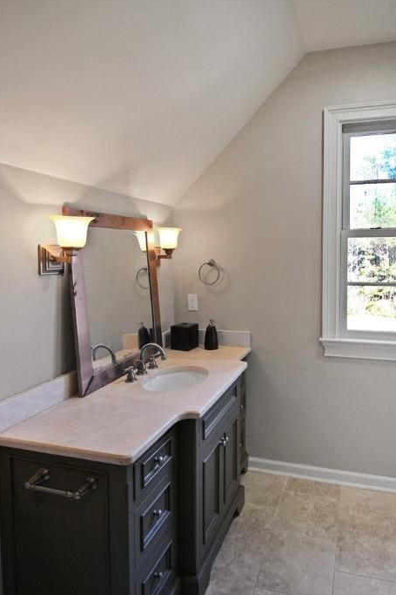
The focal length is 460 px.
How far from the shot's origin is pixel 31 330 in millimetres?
1835

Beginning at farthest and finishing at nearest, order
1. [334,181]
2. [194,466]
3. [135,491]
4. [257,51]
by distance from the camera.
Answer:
[334,181]
[257,51]
[194,466]
[135,491]

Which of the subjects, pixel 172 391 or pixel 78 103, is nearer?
pixel 78 103

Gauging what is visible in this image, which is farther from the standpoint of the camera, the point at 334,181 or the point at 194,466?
the point at 334,181

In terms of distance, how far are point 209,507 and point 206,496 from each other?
0.08 metres

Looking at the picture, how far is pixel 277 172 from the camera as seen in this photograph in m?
2.96

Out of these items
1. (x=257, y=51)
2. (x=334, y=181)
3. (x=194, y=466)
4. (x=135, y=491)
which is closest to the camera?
(x=135, y=491)

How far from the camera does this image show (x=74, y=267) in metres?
2.06

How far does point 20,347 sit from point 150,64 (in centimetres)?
125

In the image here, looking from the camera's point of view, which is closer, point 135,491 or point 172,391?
point 135,491

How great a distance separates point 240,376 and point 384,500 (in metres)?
1.13

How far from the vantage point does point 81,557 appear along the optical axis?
5.13 feet

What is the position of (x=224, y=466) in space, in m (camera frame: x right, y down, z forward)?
(0.14, 0.87, 2.34)

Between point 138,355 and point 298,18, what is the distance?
2038 mm

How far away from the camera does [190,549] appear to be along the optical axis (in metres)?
1.96

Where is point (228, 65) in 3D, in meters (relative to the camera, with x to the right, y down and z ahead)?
(0.15, -1.16, 2.28)

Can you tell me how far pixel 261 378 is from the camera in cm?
310

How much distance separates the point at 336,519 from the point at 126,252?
191 centimetres

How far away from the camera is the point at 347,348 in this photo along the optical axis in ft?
9.49

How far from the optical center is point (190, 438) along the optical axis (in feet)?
6.41

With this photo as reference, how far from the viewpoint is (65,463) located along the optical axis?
5.15ft

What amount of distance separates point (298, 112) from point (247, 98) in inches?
14.7

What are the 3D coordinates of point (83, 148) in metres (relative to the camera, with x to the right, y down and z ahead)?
(-0.50, -0.64, 1.95)
